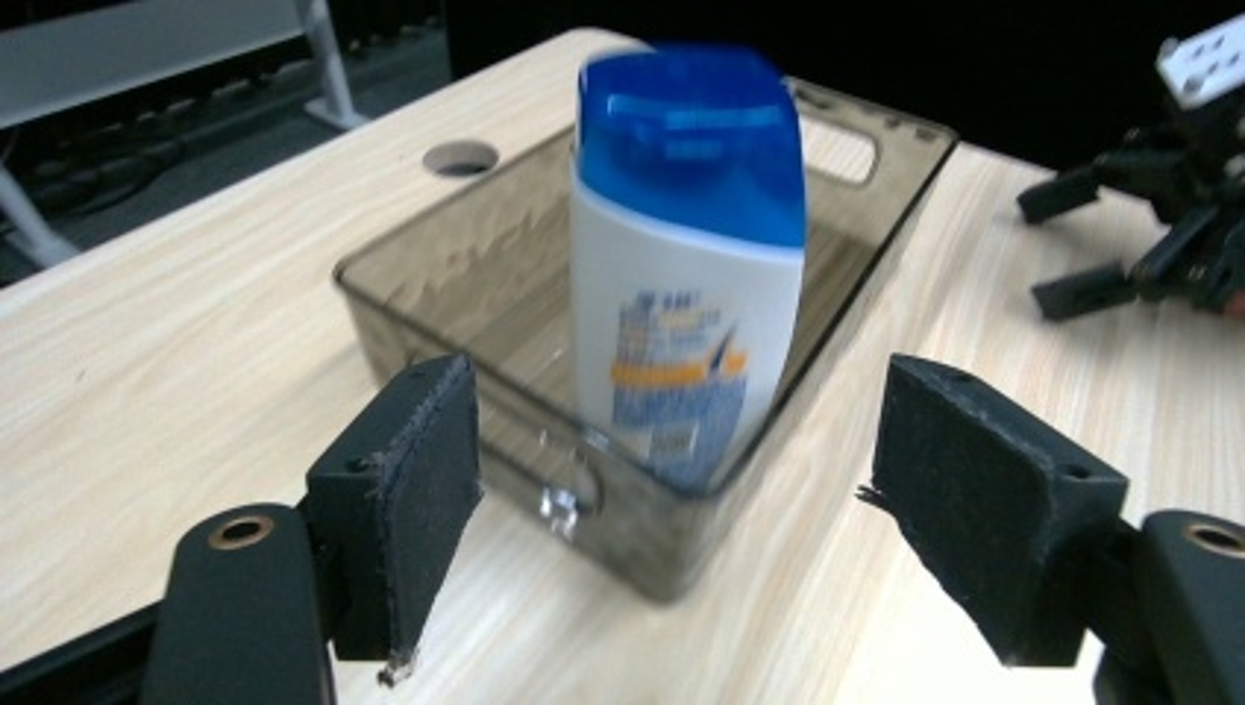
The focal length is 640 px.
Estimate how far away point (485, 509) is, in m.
0.246
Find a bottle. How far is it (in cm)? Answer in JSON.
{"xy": [688, 212], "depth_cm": 13.0}
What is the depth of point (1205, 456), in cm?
28.6
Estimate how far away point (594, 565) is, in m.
0.233
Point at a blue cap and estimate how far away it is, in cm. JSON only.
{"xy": [688, 154], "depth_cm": 12.2}
